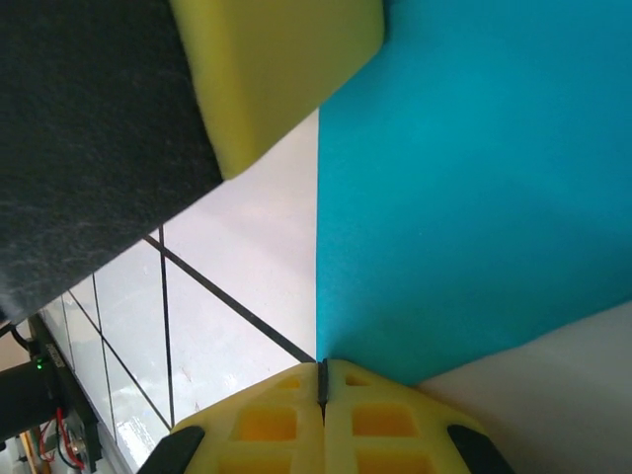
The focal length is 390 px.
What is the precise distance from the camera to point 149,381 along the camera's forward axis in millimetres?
202

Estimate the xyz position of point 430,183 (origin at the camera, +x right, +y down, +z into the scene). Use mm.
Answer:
(20, -10, 67)

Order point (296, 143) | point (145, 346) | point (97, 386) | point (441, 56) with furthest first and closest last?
point (97, 386) → point (145, 346) → point (296, 143) → point (441, 56)

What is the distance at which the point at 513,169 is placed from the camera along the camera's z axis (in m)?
0.06

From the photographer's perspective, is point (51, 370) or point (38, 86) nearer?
point (38, 86)

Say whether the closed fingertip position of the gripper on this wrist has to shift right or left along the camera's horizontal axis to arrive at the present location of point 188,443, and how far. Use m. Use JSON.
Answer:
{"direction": "left", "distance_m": 0.022}

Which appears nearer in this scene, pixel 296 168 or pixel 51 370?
pixel 296 168

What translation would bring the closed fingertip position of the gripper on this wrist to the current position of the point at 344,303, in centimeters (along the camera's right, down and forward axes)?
(0.4, -2.0, -0.6)

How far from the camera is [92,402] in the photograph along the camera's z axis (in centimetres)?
32.8

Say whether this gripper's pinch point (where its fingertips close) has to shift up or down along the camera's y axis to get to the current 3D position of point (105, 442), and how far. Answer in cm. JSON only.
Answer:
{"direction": "down", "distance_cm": 13.6}

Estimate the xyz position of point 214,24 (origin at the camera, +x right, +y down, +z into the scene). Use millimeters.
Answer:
(-11, -23, 41)

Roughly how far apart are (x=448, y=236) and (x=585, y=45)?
32 millimetres

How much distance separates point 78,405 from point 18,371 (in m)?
0.09

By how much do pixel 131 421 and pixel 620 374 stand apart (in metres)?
0.27

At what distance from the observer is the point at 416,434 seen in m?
0.06

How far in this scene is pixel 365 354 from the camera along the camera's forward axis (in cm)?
8.6

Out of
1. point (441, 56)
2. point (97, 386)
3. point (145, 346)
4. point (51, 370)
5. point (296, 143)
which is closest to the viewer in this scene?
point (441, 56)

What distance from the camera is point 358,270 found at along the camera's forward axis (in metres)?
0.08

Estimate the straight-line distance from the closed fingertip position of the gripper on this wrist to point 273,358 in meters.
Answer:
0.03

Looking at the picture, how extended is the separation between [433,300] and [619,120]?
0.127 feet

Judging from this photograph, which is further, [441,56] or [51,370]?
[51,370]

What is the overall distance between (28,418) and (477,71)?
458 mm

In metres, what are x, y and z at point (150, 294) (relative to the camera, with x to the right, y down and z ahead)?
(-0.074, 0.024, 0.174)

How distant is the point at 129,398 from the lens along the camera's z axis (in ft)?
0.78

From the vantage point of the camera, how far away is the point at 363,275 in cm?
8.2

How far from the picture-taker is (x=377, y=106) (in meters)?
0.07

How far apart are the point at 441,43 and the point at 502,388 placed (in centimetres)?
5.7
